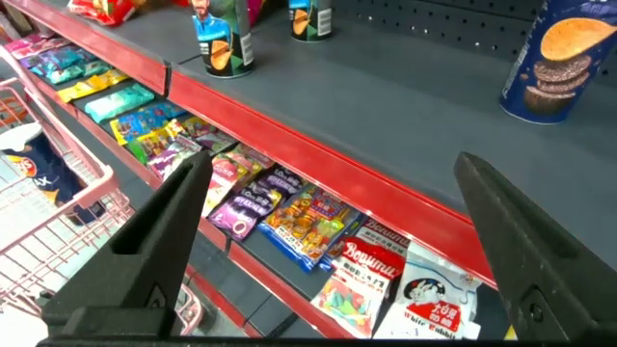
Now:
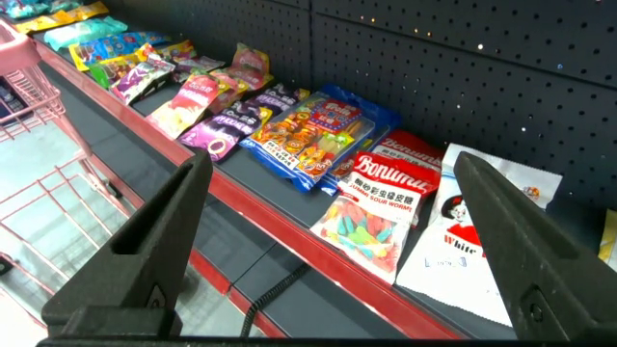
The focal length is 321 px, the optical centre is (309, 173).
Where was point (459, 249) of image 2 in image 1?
[414, 322]
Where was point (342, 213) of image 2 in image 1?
[334, 290]
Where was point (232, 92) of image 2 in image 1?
[249, 174]
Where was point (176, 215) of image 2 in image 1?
on the gripper
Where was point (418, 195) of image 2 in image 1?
[388, 280]
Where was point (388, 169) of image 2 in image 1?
[367, 256]
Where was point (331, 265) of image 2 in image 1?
[326, 328]
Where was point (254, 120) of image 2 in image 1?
[267, 202]
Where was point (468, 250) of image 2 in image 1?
[420, 323]
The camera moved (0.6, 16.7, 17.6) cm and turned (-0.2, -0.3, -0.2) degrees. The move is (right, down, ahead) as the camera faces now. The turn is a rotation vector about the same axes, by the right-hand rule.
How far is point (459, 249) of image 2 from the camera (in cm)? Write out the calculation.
In image 1: (414, 322)
Lens distortion: small
Without the rotation = (414, 322) rotated by (0.2, 0.3, 0.2) degrees = (415, 321)
Shift in y = 321 - 249 = 72 px
Pixels from centre = 321 - 173 = 148 px
Depth = (focal length × move down - pixels from centre × move ahead) / shift = (321 × 16.7 - 148 × 17.6) / 72 = (5360.7 - 2604.8) / 72 = 2755.9 / 72 = 38.3 cm
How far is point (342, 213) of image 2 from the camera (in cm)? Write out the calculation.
In image 1: (334, 290)
Lens distortion: small
Without the rotation = (334, 290) rotated by (0.2, 0.3, 0.2) degrees = (335, 289)
Shift in y = 289 - 213 = 76 px
Pixels from centre = 289 - 173 = 116 px
Depth = (focal length × move down - pixels from centre × move ahead) / shift = (321 × 16.7 - 116 × 17.6) / 76 = (5360.7 - 2041.6) / 76 = 3319.1 / 76 = 43.7 cm
